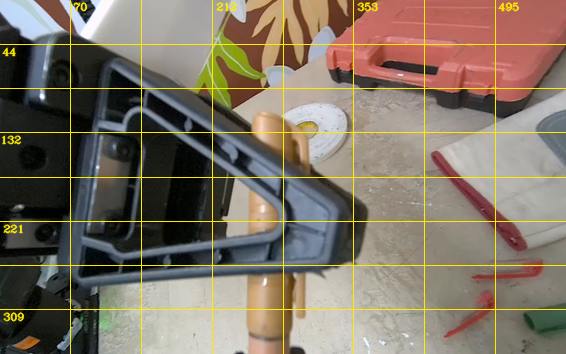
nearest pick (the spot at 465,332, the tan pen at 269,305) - The tan pen at 269,305
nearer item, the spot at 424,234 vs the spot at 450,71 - The spot at 424,234
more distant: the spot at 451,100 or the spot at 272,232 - The spot at 451,100
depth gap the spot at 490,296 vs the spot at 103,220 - 16 cm
